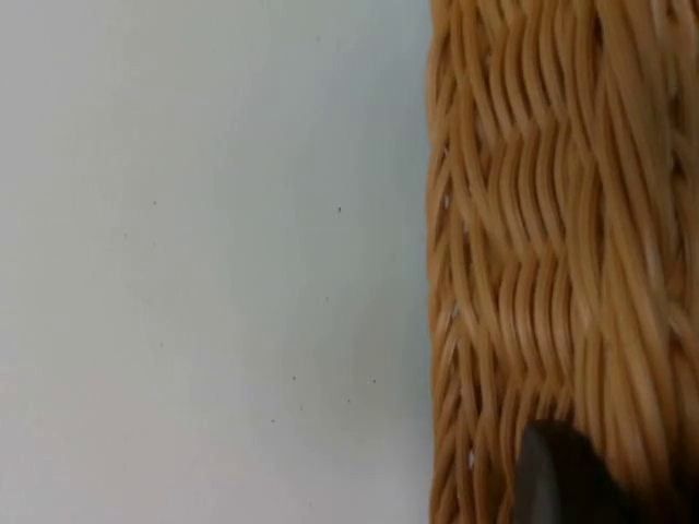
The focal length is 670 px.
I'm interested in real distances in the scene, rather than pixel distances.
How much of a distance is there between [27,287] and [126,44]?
0.258ft

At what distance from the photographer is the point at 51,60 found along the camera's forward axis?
193 millimetres

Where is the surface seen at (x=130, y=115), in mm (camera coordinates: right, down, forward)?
(-68, -48, 206)

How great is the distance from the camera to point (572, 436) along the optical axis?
0.355 feet

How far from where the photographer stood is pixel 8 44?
18.7 centimetres

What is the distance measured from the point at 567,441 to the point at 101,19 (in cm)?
17.7

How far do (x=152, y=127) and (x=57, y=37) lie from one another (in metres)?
0.035

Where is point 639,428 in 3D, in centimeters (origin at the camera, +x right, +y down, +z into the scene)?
(4.3, 2.3, 10.1)

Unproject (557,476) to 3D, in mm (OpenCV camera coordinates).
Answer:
(29, 29, 96)

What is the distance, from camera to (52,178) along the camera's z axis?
0.632ft

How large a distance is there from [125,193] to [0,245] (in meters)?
0.037

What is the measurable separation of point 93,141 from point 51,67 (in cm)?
2.3

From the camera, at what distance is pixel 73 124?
19.6 cm

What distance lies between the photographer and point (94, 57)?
0.200 meters

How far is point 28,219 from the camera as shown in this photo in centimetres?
18.9

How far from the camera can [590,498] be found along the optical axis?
8.9cm

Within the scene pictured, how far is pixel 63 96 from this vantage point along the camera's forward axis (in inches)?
7.67
